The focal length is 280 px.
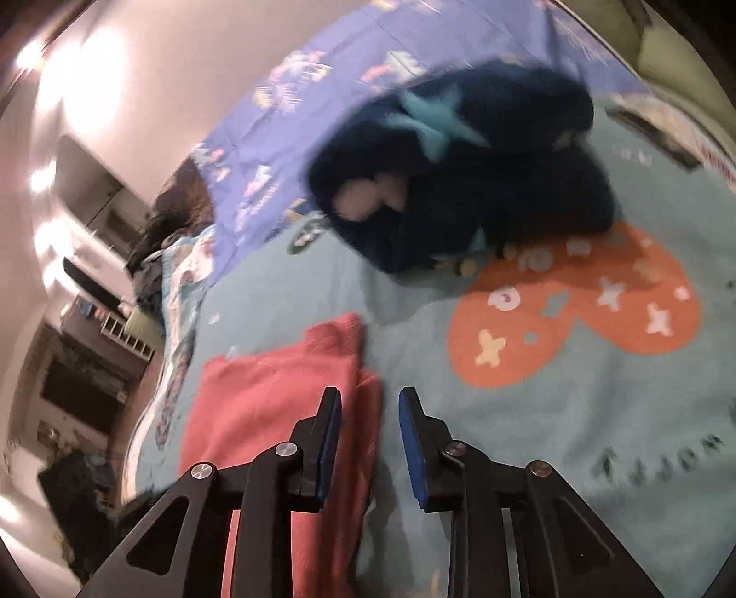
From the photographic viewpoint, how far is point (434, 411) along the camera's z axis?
124 mm

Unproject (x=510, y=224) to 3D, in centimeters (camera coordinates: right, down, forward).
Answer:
(7.4, -5.2, 13.0)

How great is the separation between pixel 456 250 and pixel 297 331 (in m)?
0.138

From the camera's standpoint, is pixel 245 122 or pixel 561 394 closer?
pixel 561 394

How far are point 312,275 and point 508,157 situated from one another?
0.196 metres

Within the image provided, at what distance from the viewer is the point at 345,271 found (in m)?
0.229

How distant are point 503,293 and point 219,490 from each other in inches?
5.81

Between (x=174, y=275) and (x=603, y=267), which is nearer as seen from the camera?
(x=603, y=267)

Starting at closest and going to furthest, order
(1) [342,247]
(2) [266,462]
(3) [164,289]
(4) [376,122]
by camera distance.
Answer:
(2) [266,462] → (4) [376,122] → (1) [342,247] → (3) [164,289]

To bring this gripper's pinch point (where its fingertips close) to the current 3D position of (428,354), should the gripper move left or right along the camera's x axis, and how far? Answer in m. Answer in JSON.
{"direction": "right", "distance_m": 0.029}

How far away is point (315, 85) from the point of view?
25.32 inches

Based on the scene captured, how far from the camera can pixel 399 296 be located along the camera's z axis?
177 mm

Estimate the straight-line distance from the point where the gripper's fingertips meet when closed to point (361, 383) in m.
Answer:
0.023

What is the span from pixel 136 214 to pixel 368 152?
4195 mm

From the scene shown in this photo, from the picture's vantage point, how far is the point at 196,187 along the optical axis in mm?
1020

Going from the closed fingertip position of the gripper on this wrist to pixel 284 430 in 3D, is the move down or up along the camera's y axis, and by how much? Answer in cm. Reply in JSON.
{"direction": "down", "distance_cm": 2.3}

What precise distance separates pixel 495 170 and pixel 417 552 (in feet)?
0.603

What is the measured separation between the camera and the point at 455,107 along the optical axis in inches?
3.77

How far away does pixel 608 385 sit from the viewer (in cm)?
8.2

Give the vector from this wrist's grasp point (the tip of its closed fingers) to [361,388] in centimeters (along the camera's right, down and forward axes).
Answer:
(-0.5, -0.2, 1.9)

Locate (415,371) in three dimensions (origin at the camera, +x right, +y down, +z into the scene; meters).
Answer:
(0.023, 0.024, 0.142)

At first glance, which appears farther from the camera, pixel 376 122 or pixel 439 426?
pixel 376 122

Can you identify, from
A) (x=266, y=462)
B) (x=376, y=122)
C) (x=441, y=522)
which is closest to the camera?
(x=266, y=462)

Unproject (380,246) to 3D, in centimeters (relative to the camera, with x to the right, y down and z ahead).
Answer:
(0.7, -4.8, 17.3)

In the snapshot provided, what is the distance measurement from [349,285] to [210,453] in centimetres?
16.6

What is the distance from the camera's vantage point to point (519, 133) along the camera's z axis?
9.2cm

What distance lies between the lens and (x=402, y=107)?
0.111 metres
